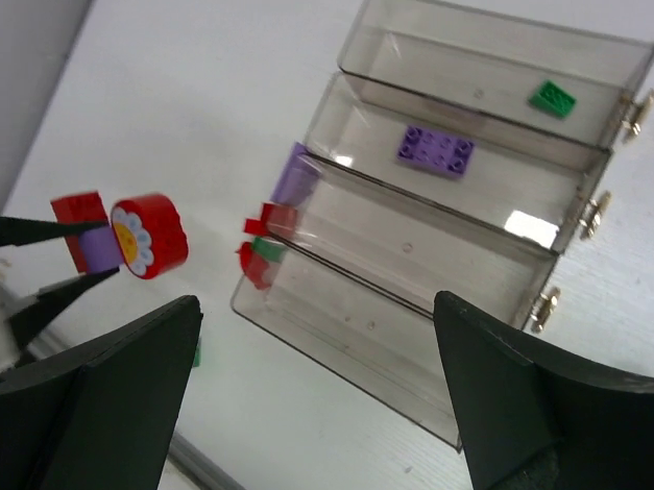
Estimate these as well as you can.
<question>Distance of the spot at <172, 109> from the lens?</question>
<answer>Approx. 508 mm</answer>
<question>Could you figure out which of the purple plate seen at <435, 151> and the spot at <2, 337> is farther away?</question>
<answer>The purple plate seen at <435, 151></answer>
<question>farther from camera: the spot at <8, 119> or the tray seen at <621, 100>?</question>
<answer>The spot at <8, 119></answer>
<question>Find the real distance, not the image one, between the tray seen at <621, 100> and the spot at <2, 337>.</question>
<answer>Approx. 455 mm</answer>
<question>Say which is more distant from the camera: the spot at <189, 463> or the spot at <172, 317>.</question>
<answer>The spot at <189, 463></answer>
